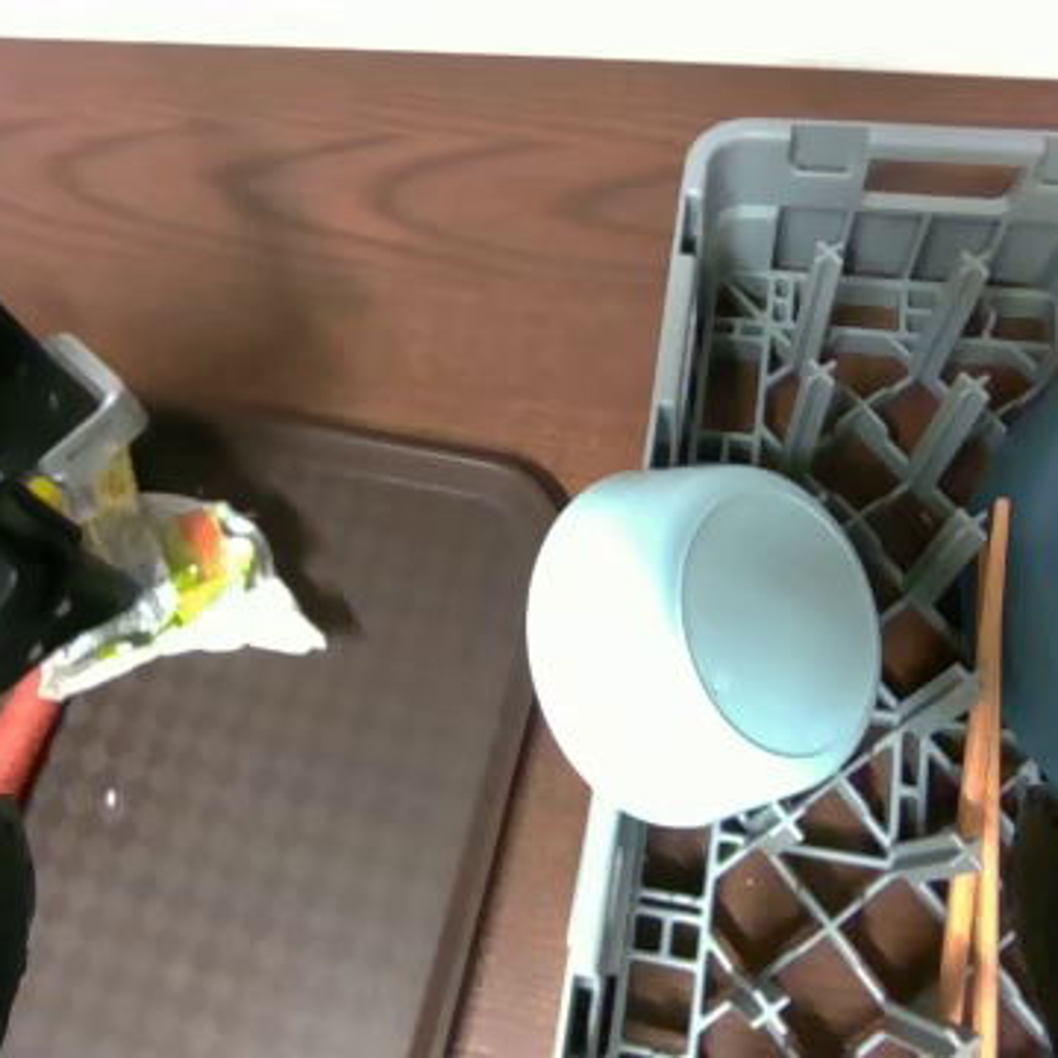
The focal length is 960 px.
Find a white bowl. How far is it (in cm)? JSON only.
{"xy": [697, 612], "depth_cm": 26.6}
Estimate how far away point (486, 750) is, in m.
0.400
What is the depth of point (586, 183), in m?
0.508
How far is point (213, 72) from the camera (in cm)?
57.6
